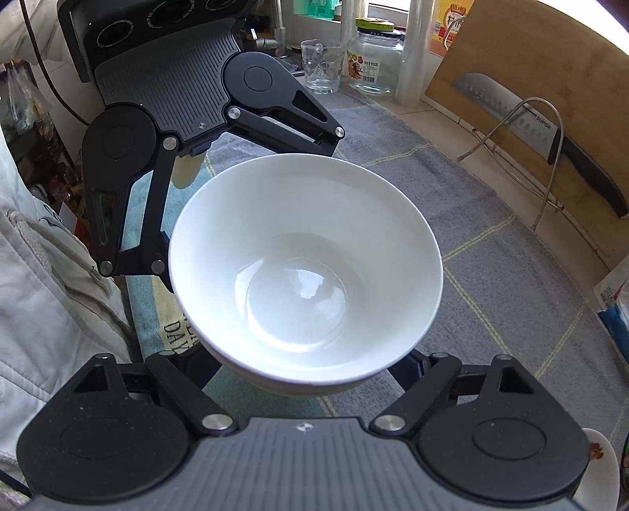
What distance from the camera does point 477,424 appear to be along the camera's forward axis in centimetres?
4.9

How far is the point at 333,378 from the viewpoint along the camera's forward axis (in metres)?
0.08

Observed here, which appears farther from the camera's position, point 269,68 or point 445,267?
point 445,267

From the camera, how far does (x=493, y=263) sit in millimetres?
248

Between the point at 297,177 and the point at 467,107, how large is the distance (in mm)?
334

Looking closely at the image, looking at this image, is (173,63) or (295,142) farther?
(295,142)

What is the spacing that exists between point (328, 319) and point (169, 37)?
16.9cm

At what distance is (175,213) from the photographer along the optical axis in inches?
11.20

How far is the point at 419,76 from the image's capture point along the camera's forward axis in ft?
1.29

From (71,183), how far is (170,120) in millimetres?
1871

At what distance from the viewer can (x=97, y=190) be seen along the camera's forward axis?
0.12 meters

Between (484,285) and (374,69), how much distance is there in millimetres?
412

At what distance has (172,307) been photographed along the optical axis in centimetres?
22.5

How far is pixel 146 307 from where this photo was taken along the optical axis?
225 mm

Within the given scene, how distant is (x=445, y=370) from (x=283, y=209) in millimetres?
101

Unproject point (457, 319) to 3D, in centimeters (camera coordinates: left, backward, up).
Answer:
(-12.8, -21.7, -4.2)

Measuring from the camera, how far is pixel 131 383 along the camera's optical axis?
0.253 feet

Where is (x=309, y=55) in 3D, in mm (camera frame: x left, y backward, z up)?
(-12, -397, 356)

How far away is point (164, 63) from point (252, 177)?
0.09 metres

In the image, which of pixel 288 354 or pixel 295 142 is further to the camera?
pixel 295 142

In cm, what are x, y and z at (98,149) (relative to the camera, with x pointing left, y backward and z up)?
(10.2, -11.2, 6.0)

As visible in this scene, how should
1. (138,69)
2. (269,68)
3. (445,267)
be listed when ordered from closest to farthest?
1. (138,69)
2. (269,68)
3. (445,267)

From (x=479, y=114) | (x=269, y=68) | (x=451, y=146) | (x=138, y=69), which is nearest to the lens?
(x=138, y=69)
